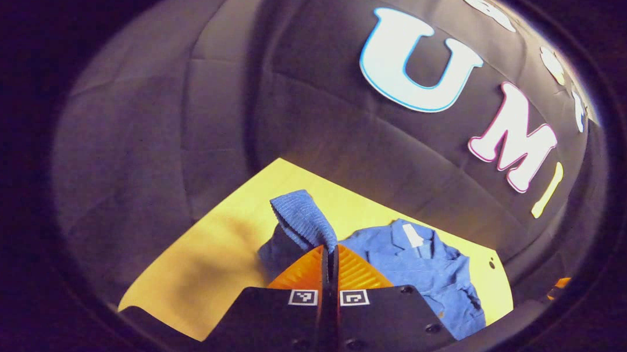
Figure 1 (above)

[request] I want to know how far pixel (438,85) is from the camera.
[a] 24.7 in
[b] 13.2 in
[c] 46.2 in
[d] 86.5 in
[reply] [b]
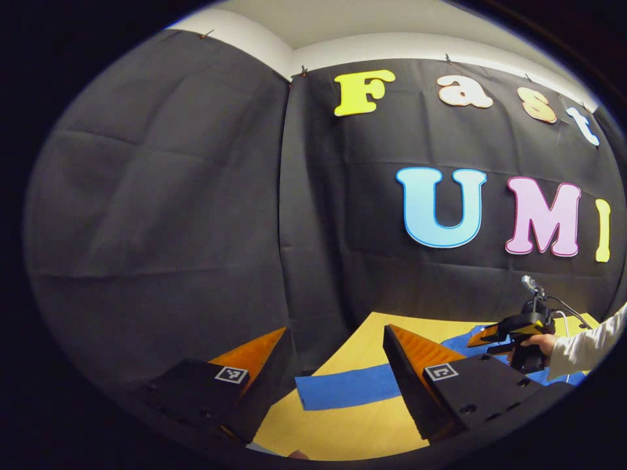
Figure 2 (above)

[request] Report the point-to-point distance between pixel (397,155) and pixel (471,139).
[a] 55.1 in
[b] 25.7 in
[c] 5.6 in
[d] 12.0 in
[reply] [d]
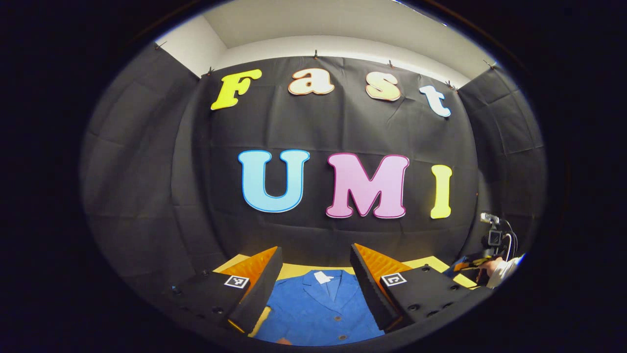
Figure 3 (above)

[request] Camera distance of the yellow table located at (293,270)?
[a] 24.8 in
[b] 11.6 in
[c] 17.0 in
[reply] [a]
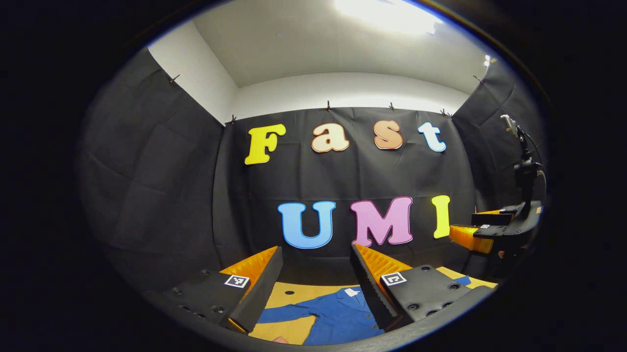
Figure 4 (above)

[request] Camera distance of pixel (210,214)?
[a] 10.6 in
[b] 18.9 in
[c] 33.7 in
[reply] [c]
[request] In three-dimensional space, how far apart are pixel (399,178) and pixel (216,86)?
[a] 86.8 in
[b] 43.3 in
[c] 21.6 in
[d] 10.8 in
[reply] [a]
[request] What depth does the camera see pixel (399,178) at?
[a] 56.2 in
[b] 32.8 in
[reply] [b]
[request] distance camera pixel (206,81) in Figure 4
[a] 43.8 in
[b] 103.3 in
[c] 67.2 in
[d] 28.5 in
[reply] [a]
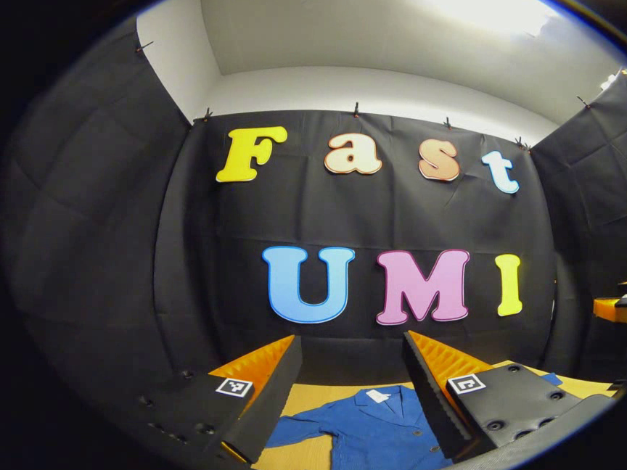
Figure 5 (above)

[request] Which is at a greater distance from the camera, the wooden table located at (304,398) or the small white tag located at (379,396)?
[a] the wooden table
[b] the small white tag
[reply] [a]
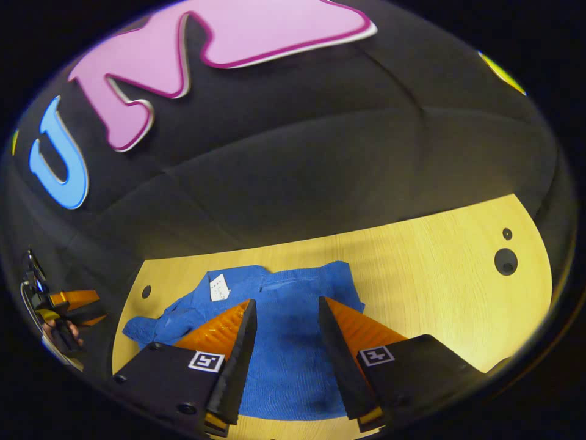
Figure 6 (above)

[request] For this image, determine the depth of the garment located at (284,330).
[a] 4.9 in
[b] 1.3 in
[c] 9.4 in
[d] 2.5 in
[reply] [c]
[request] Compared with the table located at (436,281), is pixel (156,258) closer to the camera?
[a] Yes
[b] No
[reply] [b]
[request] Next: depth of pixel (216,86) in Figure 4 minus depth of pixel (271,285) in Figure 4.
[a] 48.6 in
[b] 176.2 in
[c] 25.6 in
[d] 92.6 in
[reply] [a]
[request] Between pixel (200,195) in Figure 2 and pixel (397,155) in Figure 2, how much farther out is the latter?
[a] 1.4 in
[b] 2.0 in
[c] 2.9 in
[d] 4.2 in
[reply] [d]
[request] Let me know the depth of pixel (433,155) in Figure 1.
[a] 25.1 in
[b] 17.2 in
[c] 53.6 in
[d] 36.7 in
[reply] [b]
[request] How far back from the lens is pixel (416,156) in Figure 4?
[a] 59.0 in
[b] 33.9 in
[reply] [b]
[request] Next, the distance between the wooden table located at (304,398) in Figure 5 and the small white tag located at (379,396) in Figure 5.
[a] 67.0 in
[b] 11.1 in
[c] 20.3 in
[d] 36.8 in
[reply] [b]
